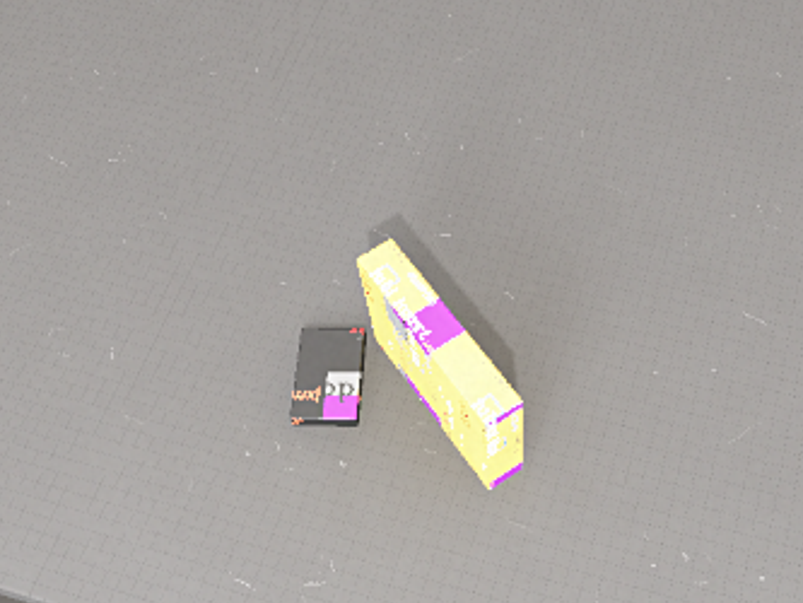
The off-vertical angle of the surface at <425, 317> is 89°.
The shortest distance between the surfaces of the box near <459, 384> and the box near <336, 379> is 6 mm.
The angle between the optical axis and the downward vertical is 32°.
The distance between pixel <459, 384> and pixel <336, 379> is 125 mm.
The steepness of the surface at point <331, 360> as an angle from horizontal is 0°.
